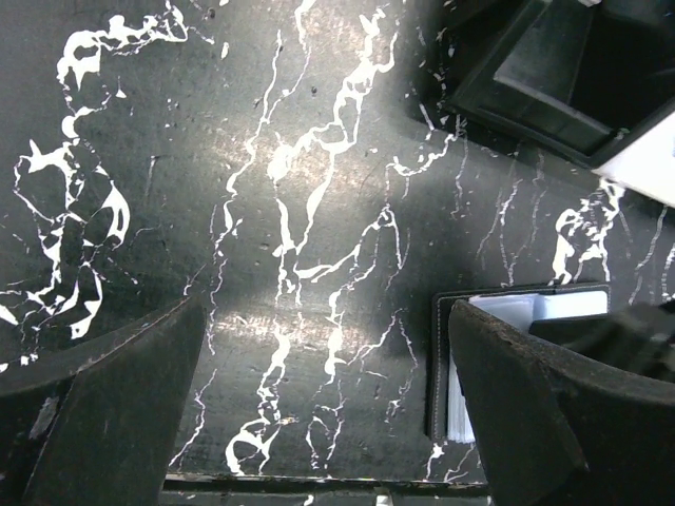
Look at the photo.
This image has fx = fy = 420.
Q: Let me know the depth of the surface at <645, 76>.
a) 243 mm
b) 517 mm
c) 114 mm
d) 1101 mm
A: a) 243 mm
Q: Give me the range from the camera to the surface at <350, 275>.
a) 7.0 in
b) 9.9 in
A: b) 9.9 in
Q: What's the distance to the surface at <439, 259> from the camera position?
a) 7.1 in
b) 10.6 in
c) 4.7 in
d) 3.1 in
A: b) 10.6 in
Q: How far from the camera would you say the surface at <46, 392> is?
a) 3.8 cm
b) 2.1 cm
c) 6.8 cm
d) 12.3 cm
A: c) 6.8 cm
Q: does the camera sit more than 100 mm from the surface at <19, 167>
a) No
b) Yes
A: b) Yes
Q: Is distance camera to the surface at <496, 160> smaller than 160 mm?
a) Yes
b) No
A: b) No
